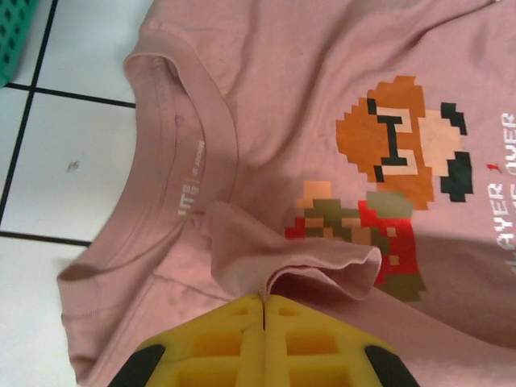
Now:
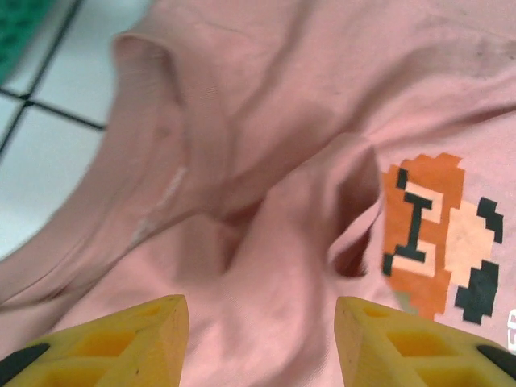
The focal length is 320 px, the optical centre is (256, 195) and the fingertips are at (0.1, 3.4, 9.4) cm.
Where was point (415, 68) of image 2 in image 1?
[355, 13]
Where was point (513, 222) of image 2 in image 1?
[473, 116]
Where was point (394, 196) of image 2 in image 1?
[369, 121]
